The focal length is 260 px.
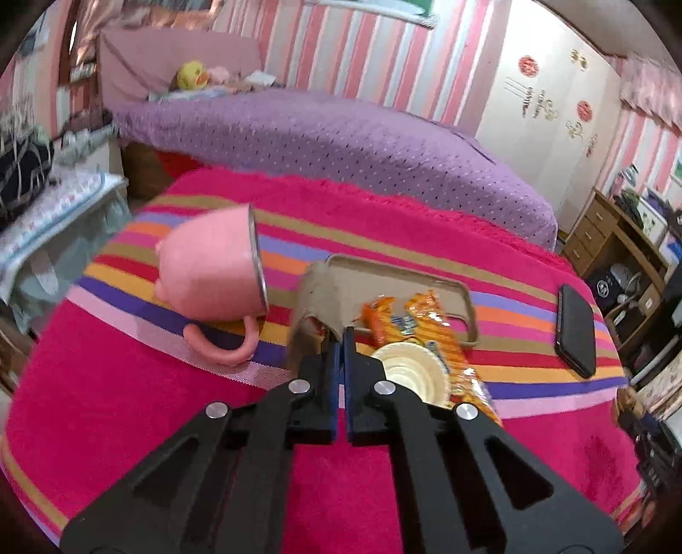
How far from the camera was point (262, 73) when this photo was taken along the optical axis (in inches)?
79.91

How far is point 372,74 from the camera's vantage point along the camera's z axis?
2.089 meters

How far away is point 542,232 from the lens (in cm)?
83.1

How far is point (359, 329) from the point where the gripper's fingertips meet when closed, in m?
0.063

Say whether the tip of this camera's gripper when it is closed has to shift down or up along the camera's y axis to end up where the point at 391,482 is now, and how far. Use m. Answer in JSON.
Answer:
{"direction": "down", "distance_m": 0.092}

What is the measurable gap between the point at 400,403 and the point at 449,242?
266 mm

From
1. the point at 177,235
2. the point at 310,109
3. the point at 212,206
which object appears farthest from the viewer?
the point at 310,109

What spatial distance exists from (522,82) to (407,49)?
1158mm

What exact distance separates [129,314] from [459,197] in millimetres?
942

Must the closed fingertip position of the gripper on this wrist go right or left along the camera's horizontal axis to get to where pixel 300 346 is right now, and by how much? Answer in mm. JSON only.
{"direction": "left", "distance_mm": 19}

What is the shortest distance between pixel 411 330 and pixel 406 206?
0.195 m

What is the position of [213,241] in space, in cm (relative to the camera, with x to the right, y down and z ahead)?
(-7.4, -1.7, 14.0)

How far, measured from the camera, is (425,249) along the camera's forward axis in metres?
0.282

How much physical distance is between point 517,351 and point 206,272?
0.276m

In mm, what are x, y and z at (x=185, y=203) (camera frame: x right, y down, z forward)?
(-177, -78, 257)

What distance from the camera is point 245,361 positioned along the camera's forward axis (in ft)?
0.526

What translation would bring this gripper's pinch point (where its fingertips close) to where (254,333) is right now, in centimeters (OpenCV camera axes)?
(-5.5, 0.4, 2.8)

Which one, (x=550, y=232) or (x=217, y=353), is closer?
(x=217, y=353)

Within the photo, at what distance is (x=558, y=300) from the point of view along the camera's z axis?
279 millimetres

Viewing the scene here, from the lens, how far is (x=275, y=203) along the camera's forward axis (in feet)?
0.919

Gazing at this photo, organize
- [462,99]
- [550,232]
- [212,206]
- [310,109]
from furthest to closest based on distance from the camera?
[462,99] → [310,109] → [550,232] → [212,206]

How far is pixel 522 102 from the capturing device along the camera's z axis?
1484mm

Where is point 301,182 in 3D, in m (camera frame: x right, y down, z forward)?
(-0.050, -0.113, 0.318)

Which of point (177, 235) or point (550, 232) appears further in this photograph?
point (550, 232)

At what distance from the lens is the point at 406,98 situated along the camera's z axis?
2.201m

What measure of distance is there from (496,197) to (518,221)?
146 millimetres

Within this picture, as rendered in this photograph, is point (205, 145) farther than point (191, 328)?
Yes
